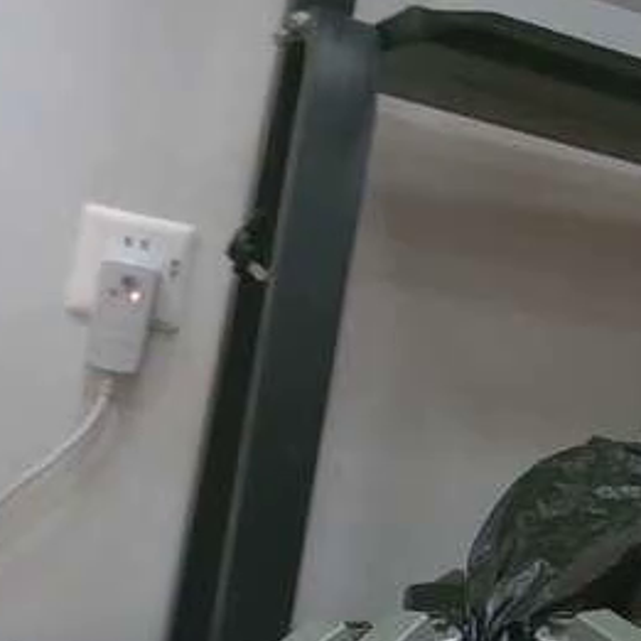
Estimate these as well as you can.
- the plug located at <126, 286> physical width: 4 cm
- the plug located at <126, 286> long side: 9 cm
